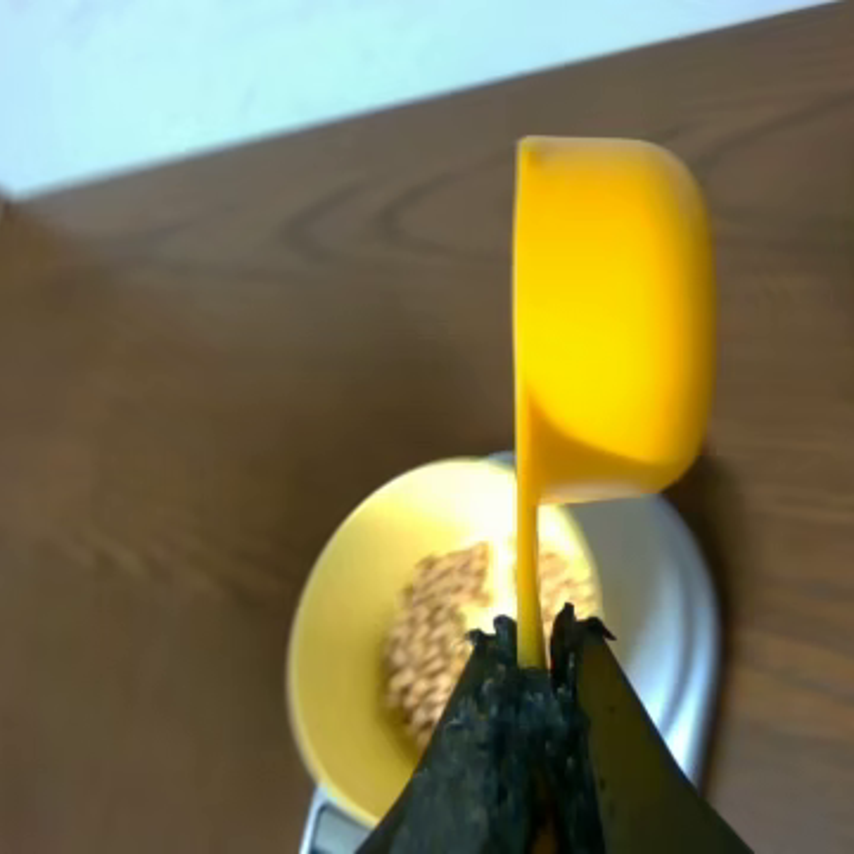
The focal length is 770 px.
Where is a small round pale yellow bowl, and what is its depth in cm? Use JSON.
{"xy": [444, 508], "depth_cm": 28.7}
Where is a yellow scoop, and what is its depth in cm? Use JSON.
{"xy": [613, 236], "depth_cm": 10.2}
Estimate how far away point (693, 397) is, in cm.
10.5
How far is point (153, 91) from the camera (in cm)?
60.1
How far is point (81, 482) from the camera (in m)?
0.546
